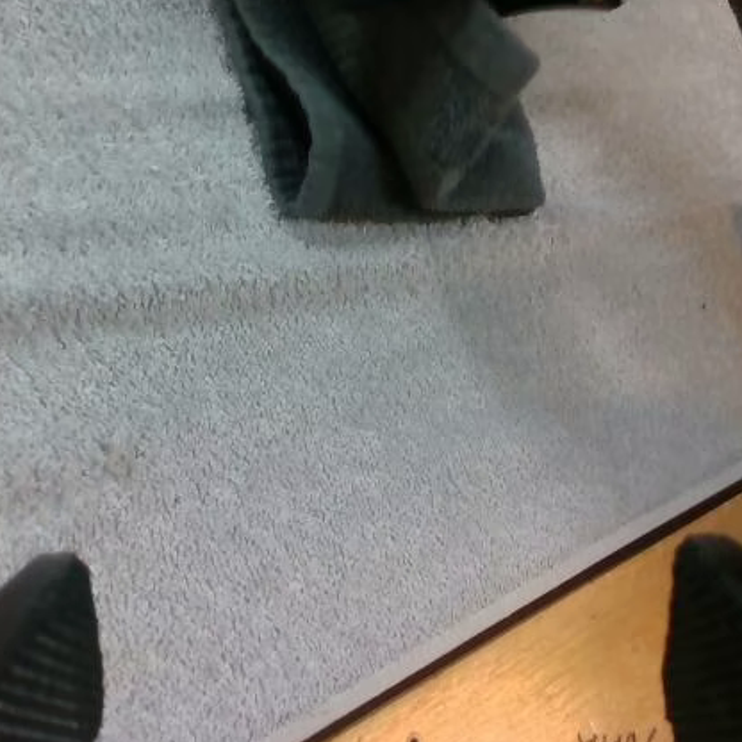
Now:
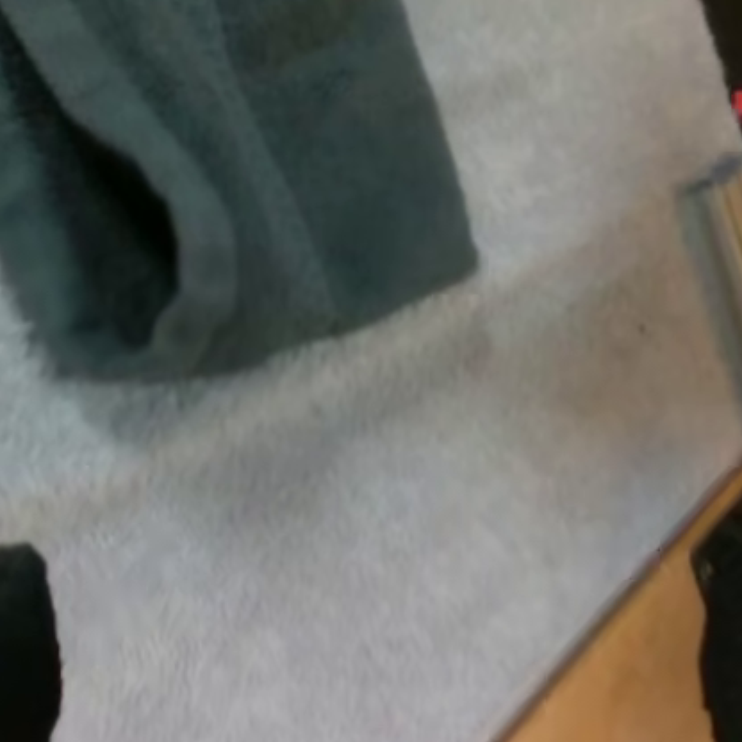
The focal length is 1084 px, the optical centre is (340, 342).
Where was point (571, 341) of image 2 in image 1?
[635, 298]
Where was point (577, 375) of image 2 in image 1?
[640, 325]
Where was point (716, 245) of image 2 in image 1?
out of view
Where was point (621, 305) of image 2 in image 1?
[682, 284]
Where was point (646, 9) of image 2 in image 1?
[705, 70]
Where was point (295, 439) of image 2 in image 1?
[396, 301]
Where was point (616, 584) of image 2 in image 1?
[678, 500]
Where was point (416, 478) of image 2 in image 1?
[494, 359]
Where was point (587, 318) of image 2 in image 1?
[650, 284]
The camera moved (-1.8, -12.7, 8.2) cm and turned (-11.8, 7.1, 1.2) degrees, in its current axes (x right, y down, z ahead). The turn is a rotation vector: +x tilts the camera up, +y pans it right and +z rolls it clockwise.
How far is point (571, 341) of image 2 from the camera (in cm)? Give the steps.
Same point in image 1: (635, 298)
Lens distortion: small
Corrected for the turn = (635, 298) rotated by (11.8, -7.1, -1.2) degrees = (498, 68)
Disparity in y = 68 - 341 = -273 px
Pixels from centre = 68 - 342 = -274 px
Depth = (focal length · move down - pixels from centre · move ahead) / disparity = (1084 · (-12.7) - (-274) · 8.2) / (-273) = (-13766.8 - (-2246.8)) / (-273) = -11520 / (-273) = 42.2 cm
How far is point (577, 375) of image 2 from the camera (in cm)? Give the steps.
Same point in image 1: (640, 325)
Lens distortion: small
Corrected for the turn = (640, 325) rotated by (11.8, -7.1, -1.2) degrees = (502, 96)
Disparity in y = 96 - 375 = -279 px
Pixels from centre = 96 - 342 = -246 px
Depth = (focal length · move down - pixels from centre · move ahead) / disparity = (1084 · (-12.7) - (-246) · 8.2) / (-279) = (-13766.8 - (-2017.2)) / (-279) = -11749.6 / (-279) = 42.1 cm
